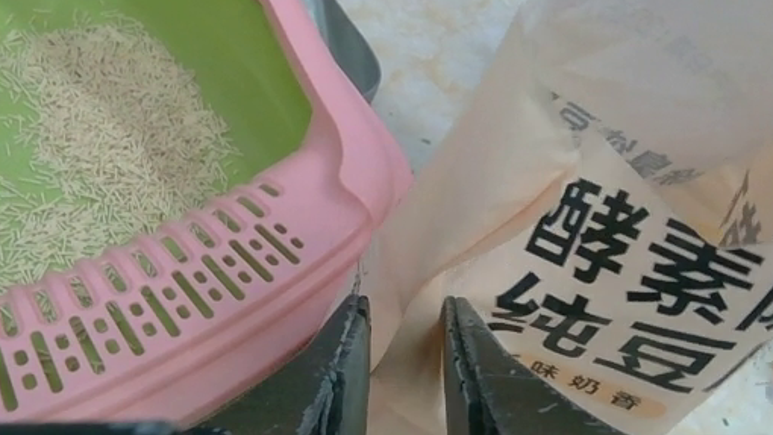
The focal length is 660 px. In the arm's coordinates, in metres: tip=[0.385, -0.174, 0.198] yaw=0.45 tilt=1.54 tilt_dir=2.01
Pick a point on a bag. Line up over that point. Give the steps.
Bag: at (705, 141)
Going straight down, the gripper lands at: (406, 313)
Gap right in the picture: about 0.059 m
Gap up in the picture: about 0.027 m
Picture right, in the arm's axes = (cos(yaw), sin(yaw)) = (cos(0.45), sin(0.45)) = (0.900, 0.435)
Picture up, in the arm's axes = (-sin(yaw), cos(yaw)) = (-0.435, 0.900)
Move = gap right * picture right + gap up * picture up = 0.059 * (0.900, 0.435) + 0.027 * (-0.435, 0.900) = (0.041, 0.050) m
New position = tip + move = (0.385, -0.174) + (0.041, 0.050) = (0.426, -0.124) m
Distance to move = sqrt(0.041^2 + 0.050^2) = 0.065 m
Lined up before moving (within 0.02 m)? 0.065 >= 0.02, so no
